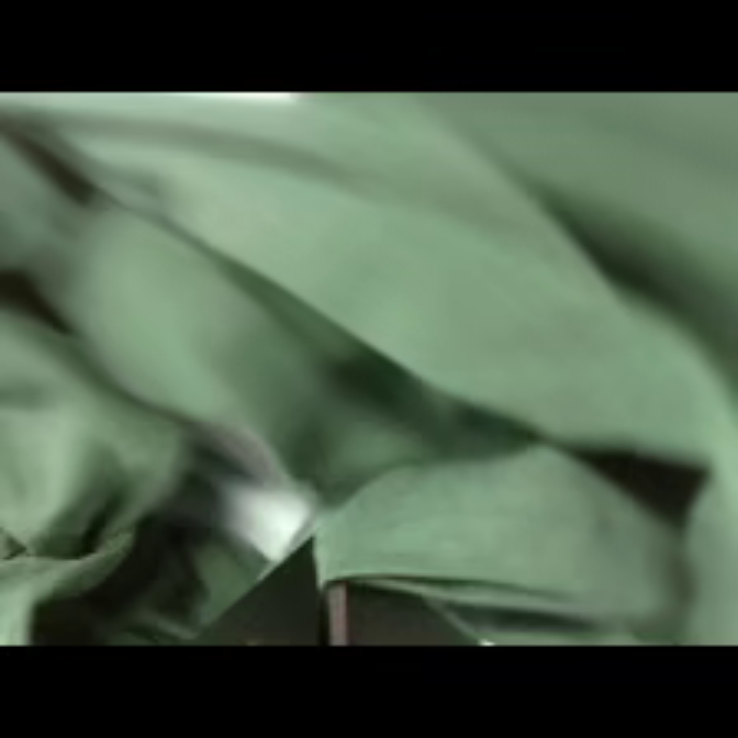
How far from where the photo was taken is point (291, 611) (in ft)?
0.478

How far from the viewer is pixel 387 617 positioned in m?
0.142

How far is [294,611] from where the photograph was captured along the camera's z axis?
0.146 meters

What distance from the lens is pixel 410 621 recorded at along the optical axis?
14.0 cm
